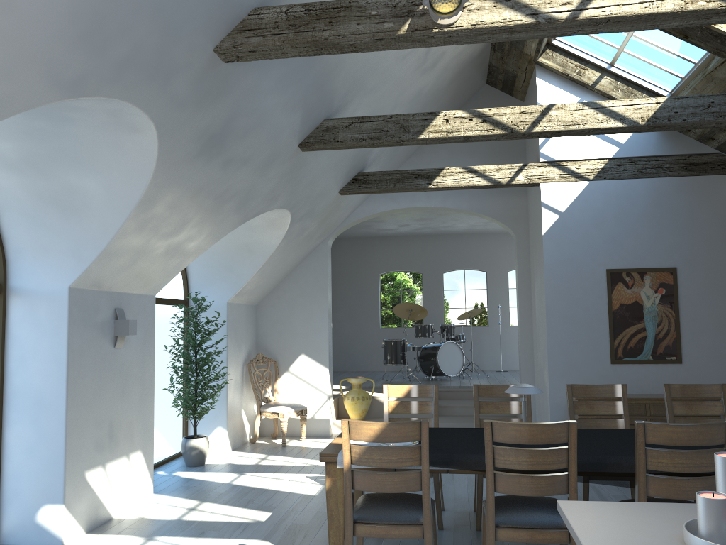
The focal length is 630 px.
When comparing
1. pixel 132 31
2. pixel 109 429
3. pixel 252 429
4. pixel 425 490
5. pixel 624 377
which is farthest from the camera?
pixel 252 429

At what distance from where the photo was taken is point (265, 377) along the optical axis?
28.7ft

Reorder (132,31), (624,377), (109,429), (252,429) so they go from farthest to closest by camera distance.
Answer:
(252,429), (624,377), (109,429), (132,31)

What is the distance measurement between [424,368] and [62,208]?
803 cm

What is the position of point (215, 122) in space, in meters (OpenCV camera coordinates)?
(-1.00, -1.02, 4.26)

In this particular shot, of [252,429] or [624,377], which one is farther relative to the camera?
[252,429]

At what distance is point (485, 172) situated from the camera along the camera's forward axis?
23.9 ft

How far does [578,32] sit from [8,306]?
425cm

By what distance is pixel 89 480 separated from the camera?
4.73 m

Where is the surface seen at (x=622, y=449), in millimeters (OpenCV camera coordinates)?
(1542, 1052, 3740)

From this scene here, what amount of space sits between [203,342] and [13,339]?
2.50 m

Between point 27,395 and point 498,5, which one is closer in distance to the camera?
point 498,5

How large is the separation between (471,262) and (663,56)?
755 cm

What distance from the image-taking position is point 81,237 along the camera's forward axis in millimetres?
4491

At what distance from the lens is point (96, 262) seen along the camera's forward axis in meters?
4.54

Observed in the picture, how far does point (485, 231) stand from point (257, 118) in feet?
30.7

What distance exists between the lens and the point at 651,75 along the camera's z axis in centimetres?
679

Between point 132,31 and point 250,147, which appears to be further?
point 250,147

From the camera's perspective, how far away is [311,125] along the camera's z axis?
547 centimetres

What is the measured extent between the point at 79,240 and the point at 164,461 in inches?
136

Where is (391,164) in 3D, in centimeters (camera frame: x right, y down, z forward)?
(37, -142, 830)

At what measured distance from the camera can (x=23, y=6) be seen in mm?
2512

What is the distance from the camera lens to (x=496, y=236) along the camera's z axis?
13551 millimetres
